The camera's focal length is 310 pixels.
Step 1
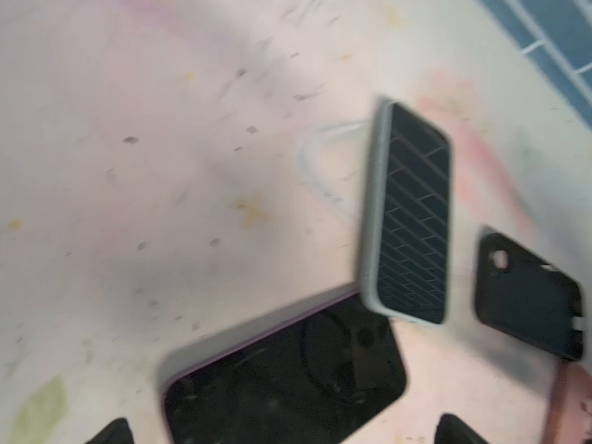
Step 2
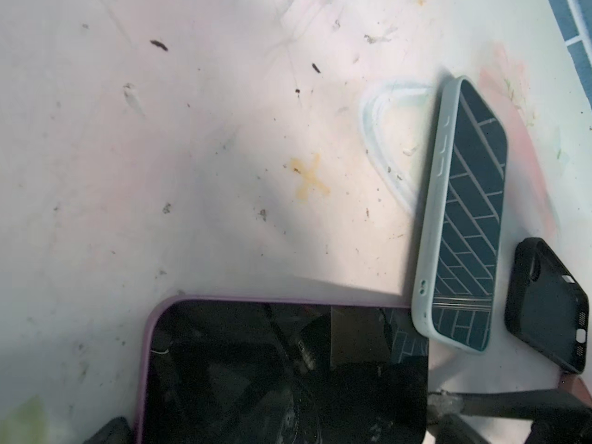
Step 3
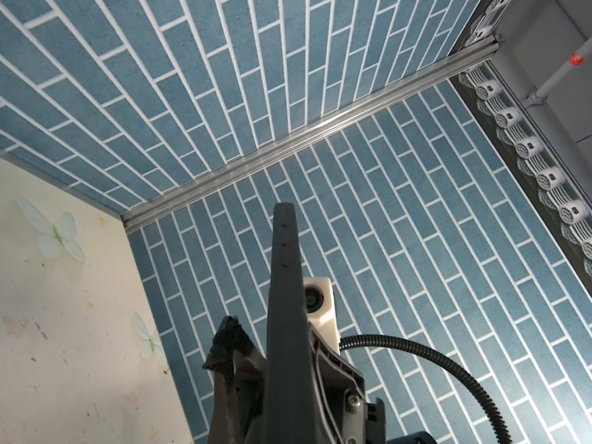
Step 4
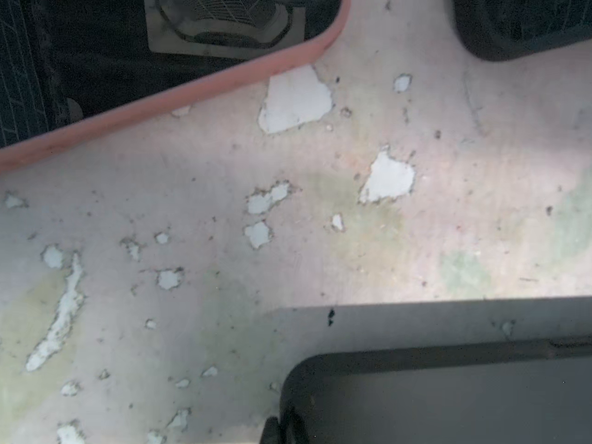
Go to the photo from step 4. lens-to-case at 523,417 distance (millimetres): 100
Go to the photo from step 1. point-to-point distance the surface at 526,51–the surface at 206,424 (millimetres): 514
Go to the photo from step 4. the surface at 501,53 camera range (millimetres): 89
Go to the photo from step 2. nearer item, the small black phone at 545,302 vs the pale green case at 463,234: pale green case
